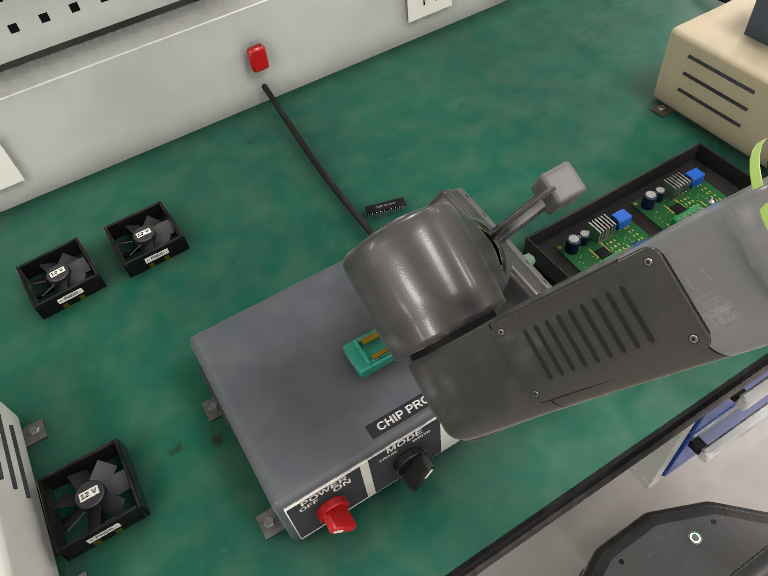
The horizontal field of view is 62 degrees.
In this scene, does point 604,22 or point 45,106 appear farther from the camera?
point 604,22

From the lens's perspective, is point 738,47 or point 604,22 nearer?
point 738,47

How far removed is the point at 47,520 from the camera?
58.4 centimetres

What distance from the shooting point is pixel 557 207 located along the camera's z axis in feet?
1.372

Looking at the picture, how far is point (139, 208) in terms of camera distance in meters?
0.871

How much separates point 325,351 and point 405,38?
66.5 centimetres

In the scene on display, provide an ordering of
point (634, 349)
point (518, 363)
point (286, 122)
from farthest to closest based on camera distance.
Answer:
point (286, 122) → point (518, 363) → point (634, 349)

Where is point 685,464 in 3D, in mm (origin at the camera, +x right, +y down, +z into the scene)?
(645, 378, 1377)

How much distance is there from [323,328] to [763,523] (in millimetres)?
882

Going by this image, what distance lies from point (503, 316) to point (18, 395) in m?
0.607

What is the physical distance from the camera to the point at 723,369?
2.122ft

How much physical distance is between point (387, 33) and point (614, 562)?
926 mm

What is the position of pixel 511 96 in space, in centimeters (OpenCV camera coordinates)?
(18.9, -28.3, 95.2)

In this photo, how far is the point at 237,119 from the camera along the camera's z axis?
3.199 feet

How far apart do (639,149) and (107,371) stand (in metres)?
0.717

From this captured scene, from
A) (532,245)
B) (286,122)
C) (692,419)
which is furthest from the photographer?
(286,122)

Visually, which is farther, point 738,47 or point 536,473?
point 738,47

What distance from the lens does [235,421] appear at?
0.558 meters

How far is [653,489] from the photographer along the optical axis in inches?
53.16

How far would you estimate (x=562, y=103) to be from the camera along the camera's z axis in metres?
0.931

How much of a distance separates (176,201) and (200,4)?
280 millimetres

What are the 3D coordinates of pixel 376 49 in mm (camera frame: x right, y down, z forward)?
(-12, -386, 1041)

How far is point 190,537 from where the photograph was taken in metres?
0.589
